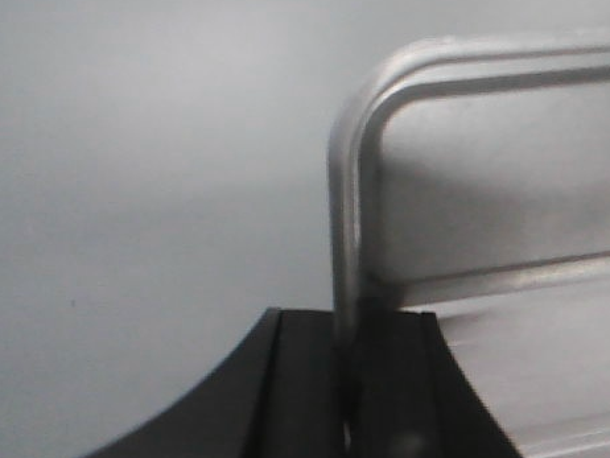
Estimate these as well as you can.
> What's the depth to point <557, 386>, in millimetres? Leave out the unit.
165
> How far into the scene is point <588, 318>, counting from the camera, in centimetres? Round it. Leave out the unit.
16
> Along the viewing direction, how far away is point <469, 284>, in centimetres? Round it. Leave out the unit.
14
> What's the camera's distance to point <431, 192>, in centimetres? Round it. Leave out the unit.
13
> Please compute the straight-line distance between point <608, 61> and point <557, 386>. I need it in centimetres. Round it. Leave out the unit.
8
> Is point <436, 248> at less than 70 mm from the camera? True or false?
false
